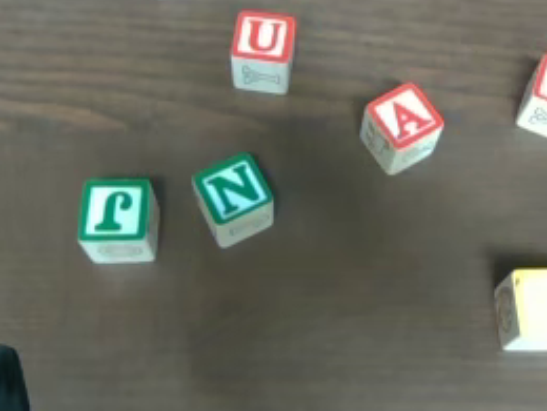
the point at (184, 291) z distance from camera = 33.0 cm.
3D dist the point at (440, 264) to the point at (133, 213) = 14.8 cm.
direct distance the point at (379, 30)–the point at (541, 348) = 19.4 cm.
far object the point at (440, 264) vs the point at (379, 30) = The point at (379, 30).
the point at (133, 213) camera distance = 31.3 cm.
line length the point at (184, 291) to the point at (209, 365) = 3.6 cm.
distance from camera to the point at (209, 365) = 31.7 cm.
